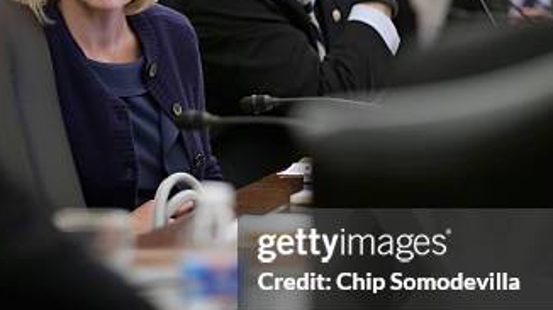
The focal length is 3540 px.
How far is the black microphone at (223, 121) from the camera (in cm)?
537.6
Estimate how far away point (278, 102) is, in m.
6.269
